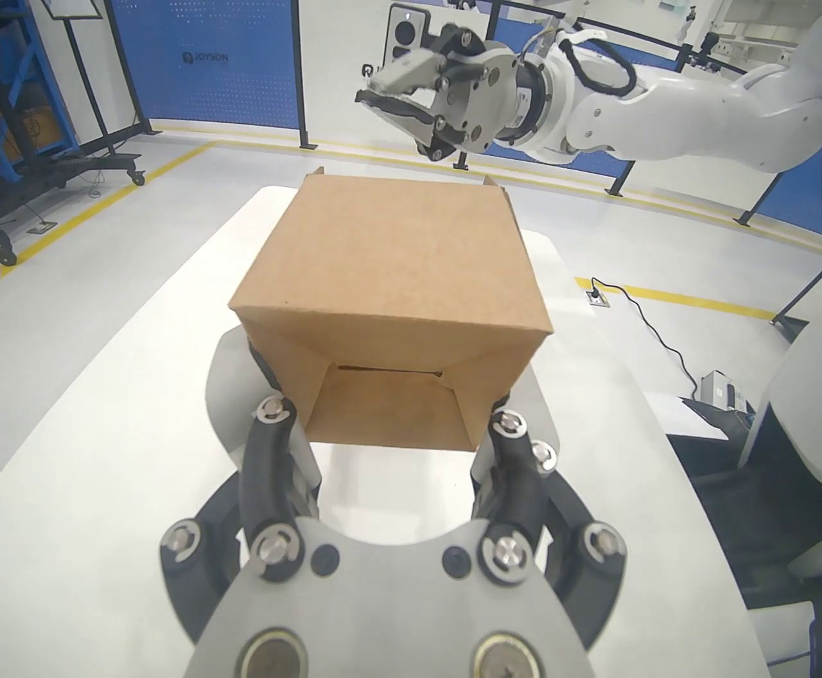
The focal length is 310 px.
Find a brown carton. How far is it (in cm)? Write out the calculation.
Pixel: (392, 307)
Edges: (232, 299), (548, 320)
Apparent size = √((548 - 232)² + (320 - 299)²) = 317 px
Real size ≈ 8.0 cm
Depth = focal length · real size / apparent size = 310 · 8.0 / 317 = 7.8 cm
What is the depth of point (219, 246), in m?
0.45
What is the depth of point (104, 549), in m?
0.18
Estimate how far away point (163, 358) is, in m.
0.30
